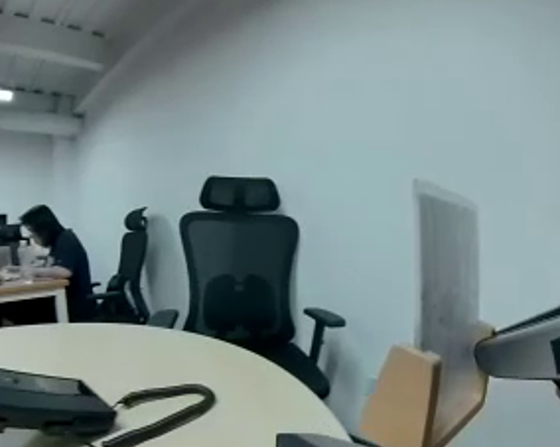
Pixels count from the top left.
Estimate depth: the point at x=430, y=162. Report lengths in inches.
approx. 39.3 in
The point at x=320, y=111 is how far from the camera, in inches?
approx. 50.2 in
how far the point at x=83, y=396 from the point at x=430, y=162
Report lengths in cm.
approx. 113.4 cm
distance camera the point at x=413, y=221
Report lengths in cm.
approx. 102.4 cm
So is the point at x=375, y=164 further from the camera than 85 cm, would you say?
yes
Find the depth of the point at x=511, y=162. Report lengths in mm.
approx. 836 mm
